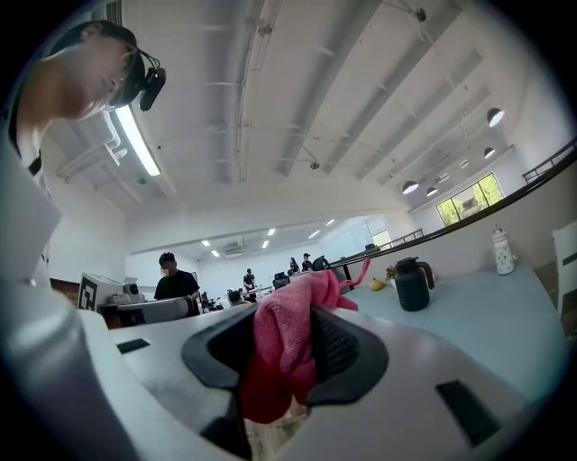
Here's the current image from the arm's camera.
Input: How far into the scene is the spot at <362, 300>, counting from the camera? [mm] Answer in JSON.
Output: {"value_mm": 793}
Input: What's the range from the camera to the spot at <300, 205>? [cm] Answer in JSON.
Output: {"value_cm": 343.8}
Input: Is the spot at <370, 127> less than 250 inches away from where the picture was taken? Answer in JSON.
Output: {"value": true}
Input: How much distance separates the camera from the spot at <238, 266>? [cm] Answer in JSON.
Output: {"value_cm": 592.1}
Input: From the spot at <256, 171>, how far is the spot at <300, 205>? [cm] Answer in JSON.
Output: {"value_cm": 140.0}
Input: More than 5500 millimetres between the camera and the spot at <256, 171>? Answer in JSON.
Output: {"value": false}
